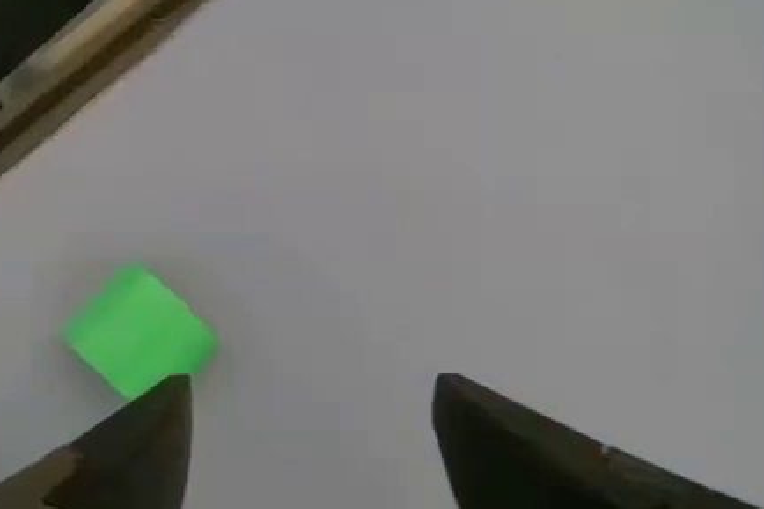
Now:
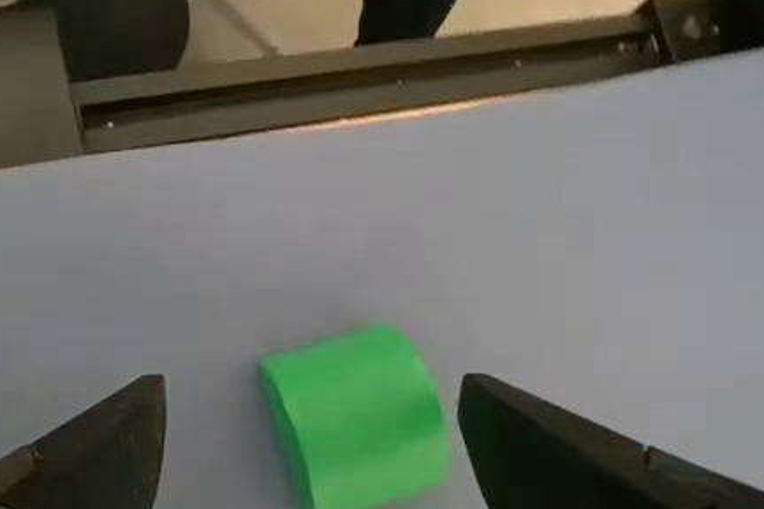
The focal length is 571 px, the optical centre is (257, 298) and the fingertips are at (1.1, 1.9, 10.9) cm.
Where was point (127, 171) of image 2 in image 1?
out of view
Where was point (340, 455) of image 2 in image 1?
[130, 364]
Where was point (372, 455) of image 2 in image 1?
[151, 354]
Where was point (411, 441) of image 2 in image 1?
[167, 333]
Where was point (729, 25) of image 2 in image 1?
out of view
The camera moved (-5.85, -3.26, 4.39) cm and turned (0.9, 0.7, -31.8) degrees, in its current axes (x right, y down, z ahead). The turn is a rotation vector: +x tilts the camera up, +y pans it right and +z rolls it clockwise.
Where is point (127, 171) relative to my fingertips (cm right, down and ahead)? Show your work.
Same point in image 1: out of view, so can't triangulate
Estimated depth ≈ 13.7 cm
Right of the camera = (x - centre x) × depth / focal length = (127 - 257) × 13.7 / 571 = -3.1 cm
Down from the camera = (y - centre y) × depth / focal length = (171 - 298) × 13.7 / 571 = -3.0 cm
From the fingertips = (right, down, depth) - fingertips = (-3.1, -3.0, 13.7) - (1.1, 1.9, 10.9) = (-4.2, -4.9, 2.8) cm
Would the fingertips close on that exact spot? no
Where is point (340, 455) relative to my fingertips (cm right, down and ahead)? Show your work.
Same point in image 1: (130, 364)
Lens distortion: small
Without the rotation = (130, 364) rotated by (-0.9, -0.7, 31.8) degrees = (105, 294)
Shift in x = 105 - 340 = -235 px
Pixels from centre = 105 - 257 = -152 px
Depth = (focal length × move right - pixels from centre × move ahead) / shift = (571 × (-5.85) - (-152) × 4.39) / (-235) = (-3340.35 - (-667.28)) / (-235) = -2673.07 / (-235) = 11.4 cm
Right of the camera = (x - centre x) × depth / focal length = (340 - 257) × 11.4 / 571 = 1.7 cm
Down from the camera = (y - centre y) × depth / focal length = (455 - 298) × 11.4 / 571 = 3.1 cm
From the fingertips = (right, down, depth) - fingertips = (1.7, 3.1, 11.4) - (1.1, 1.9, 10.9) = (0.6, 1.2, 0.5) cm
Would the fingertips close on that exact spot? maybe
